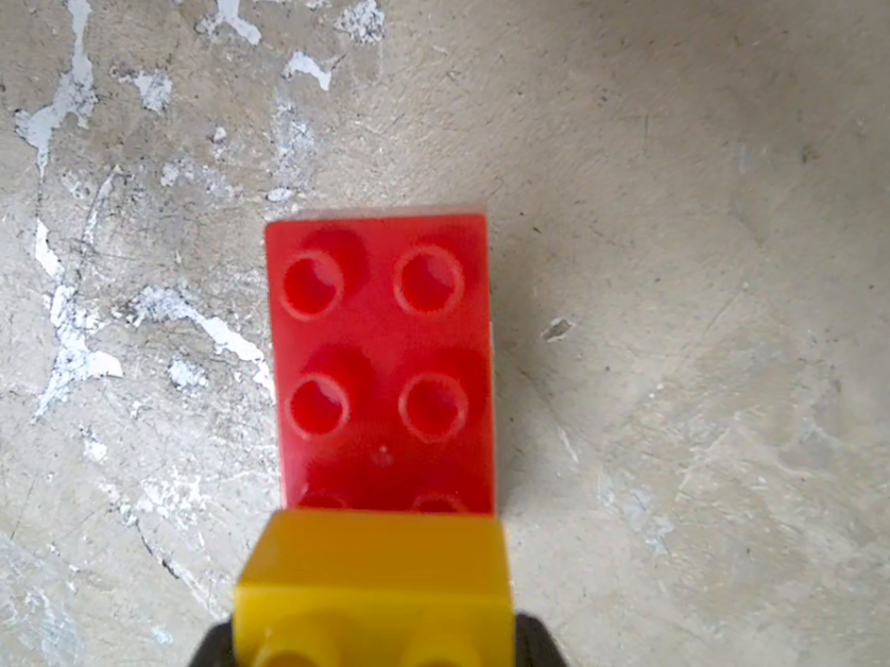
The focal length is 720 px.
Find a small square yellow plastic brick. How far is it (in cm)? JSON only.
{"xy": [374, 598], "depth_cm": 8.0}
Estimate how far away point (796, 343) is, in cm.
22.0
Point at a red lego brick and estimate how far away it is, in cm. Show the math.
Location: (381, 285)
Endpoints: (276, 371), (492, 362)
Size in pixels = √((492 - 276)² + (371 - 362)²) = 216 px
Physical size ≈ 3.0 cm
Distance = focal length × physical size / size in pixels = 720 × 3.0 / 216 = 10.0 cm
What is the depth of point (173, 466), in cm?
26.1
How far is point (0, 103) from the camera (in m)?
0.25
